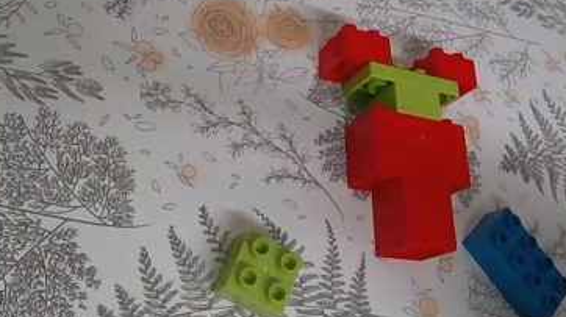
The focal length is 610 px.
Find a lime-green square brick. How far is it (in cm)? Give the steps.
Pixel: (261, 269)
Opposite edges: (226, 258), (291, 290)
Apparent size = sqrt((291 - 226)^2 + (290 - 258)^2) = 72 px
Physical size: about 3.4 cm
Distance from the camera = focal length * physical size / apparent size = 610 * 3.4 / 72 = 28.8 cm
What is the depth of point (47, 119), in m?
0.294
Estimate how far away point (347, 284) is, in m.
0.330
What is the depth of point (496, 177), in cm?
40.2
